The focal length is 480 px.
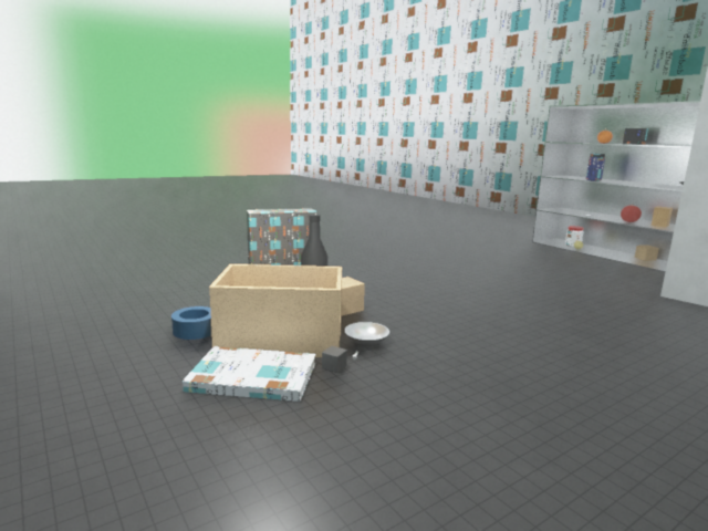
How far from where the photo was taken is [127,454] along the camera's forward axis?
795 mm

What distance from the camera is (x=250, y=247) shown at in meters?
1.33

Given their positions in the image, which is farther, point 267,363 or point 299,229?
point 299,229

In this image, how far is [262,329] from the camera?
1.14 meters

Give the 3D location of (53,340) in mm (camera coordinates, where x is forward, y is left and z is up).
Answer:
(1208, 750, -186)

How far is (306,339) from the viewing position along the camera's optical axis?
1.15 m

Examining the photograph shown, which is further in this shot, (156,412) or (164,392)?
(164,392)

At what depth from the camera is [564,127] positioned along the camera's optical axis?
95.66 inches

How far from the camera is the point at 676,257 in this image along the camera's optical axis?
1.63 meters

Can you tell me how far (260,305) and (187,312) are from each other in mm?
295

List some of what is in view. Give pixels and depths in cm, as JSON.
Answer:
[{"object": "cube", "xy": [334, 358], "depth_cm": 107.7}, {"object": "bowl", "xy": [366, 333], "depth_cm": 128.6}, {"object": "book", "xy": [251, 374], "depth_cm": 101.7}]

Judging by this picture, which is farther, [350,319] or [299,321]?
[350,319]

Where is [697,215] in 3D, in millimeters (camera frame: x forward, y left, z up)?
(1568, -1113, 163)

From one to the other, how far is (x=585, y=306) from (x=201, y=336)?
1182 millimetres

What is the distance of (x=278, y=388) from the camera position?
37.97 inches

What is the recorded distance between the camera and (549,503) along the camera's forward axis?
71.3cm

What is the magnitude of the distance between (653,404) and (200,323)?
104.1 centimetres

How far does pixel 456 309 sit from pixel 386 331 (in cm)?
34.4
